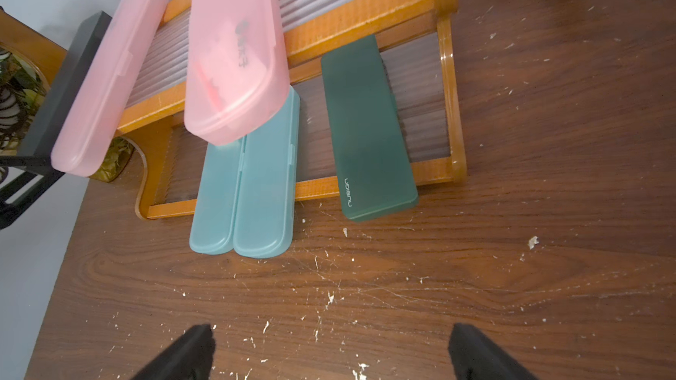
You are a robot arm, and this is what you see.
Work out how far left or right the dark green case at pixel [371, 158] is from the claw.
It comes to 4.8 cm right.
In the approach direction, what's the distance between the fingertips and the dark green case at pixel [371, 158]?
I'd say 17.1 cm.
How far does the hand need to go straight ahead to be even with the outer teal case at pixel [264, 214]?
19.2 cm along the approach axis.
Tell me the sideways offset of the outer teal case at pixel [264, 214] relative to the end effector.
Maybe 6.5 cm left.
Where is the dark green case at pixel [371, 158] vertically relative to where my hand is pointing, in the wrist camera image?
Roughly 0.7 cm up.
